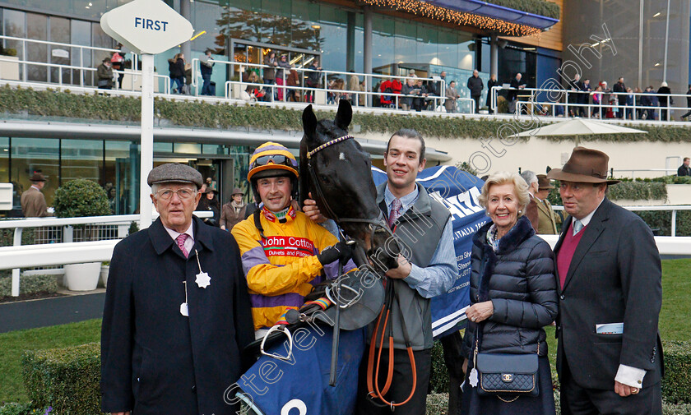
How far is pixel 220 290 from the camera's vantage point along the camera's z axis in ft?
7.55

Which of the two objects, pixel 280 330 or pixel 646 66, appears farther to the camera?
pixel 646 66

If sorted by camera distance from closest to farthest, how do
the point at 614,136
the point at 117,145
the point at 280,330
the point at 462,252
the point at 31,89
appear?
1. the point at 280,330
2. the point at 462,252
3. the point at 31,89
4. the point at 117,145
5. the point at 614,136

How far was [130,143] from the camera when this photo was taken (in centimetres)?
1521

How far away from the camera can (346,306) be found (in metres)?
2.16

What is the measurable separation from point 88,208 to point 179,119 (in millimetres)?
4717

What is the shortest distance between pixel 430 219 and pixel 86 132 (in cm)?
1215

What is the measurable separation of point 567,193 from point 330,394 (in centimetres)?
150

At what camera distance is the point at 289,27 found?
67.5 feet

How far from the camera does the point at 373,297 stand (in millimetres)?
2217

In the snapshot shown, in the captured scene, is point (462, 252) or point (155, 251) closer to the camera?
point (155, 251)

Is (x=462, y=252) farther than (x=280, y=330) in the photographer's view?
Yes

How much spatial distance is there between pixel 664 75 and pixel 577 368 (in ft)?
86.1

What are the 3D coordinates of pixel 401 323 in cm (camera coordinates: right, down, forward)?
(25, 53, 248)

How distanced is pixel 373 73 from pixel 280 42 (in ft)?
14.7

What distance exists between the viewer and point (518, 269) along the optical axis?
2.58 meters

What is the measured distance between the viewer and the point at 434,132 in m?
18.3

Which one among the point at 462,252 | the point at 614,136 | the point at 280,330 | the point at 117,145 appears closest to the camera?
the point at 280,330

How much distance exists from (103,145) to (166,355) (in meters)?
14.3

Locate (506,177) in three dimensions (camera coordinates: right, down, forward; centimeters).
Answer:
(80, -15, 273)

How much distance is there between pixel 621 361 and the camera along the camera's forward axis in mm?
2367

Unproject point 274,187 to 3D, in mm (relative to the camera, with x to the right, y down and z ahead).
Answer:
(-302, -84, 2322)

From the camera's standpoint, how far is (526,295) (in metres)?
2.59
